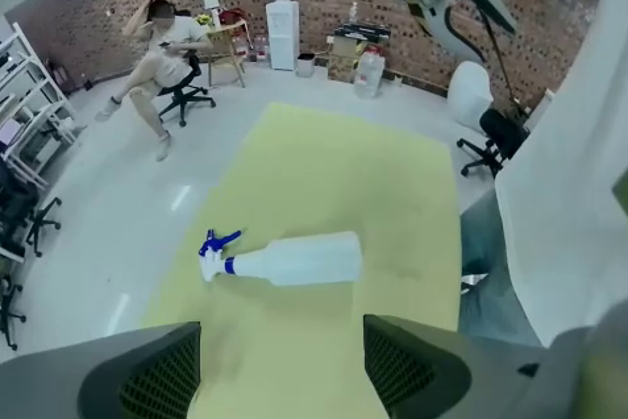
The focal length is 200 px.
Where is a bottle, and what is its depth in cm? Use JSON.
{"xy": [290, 261], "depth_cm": 31.2}
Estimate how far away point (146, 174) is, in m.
1.551
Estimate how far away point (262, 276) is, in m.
0.329
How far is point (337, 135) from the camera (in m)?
0.535
